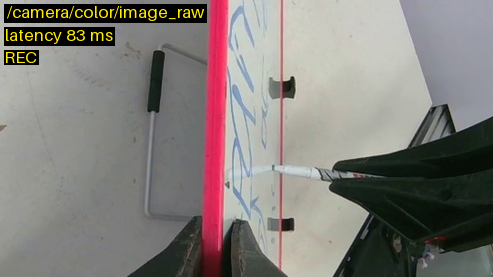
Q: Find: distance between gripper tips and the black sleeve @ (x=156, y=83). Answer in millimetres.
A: 224
